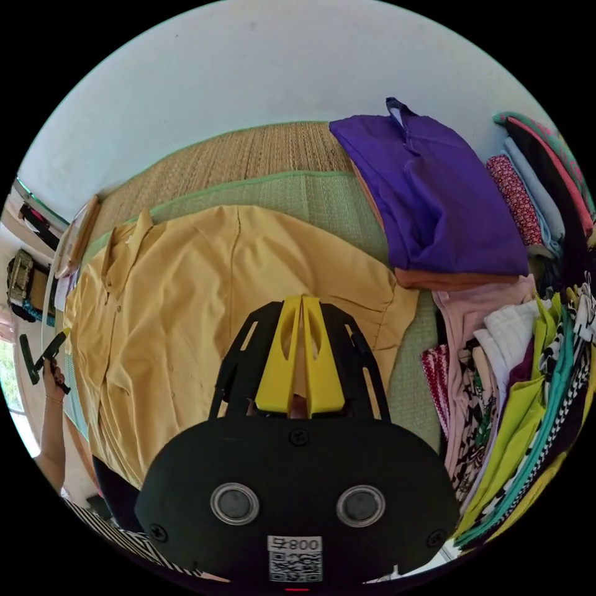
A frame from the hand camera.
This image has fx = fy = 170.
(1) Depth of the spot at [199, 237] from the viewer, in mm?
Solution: 230 mm.
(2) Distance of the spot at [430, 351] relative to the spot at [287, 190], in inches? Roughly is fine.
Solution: 12 in.
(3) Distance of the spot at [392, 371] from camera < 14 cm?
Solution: No.
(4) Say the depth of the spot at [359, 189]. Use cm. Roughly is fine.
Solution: 24 cm.
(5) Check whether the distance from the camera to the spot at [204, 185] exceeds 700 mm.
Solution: No.
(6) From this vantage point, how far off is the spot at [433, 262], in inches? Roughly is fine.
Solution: 5 in.
